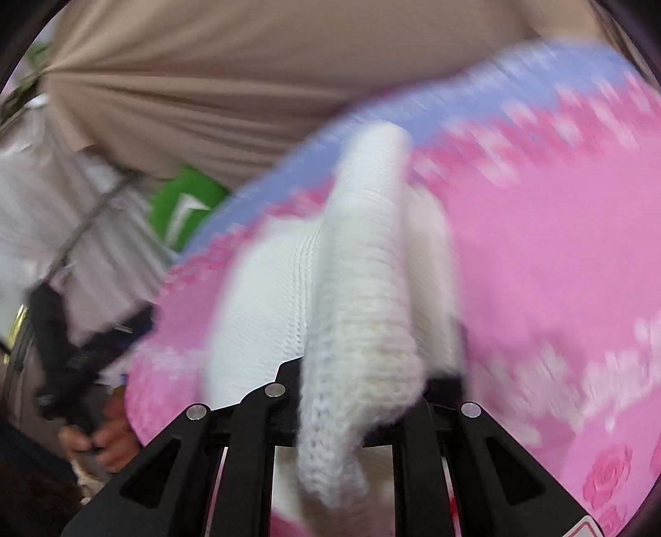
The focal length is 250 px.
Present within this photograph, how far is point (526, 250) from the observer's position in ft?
0.499

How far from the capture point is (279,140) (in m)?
0.638

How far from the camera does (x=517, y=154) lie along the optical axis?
194 millimetres

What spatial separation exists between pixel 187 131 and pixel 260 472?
864mm

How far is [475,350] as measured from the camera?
146 mm

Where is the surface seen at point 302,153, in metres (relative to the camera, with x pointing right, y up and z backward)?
(-0.065, 0.276, -0.518)

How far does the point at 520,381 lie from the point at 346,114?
24.65 inches

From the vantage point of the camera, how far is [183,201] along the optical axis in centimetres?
79.6

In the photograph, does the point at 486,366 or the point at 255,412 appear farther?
the point at 486,366

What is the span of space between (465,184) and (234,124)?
629mm

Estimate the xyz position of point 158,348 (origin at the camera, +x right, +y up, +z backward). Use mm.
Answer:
(-469, -190, -560)

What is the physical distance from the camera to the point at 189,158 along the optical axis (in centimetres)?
69.3

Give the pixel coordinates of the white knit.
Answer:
(364, 289)

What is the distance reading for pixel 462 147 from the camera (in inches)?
9.96

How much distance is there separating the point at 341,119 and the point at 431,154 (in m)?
0.365

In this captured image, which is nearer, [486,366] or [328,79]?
[486,366]

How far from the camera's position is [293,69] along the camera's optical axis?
0.403 metres

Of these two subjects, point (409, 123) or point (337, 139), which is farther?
point (337, 139)
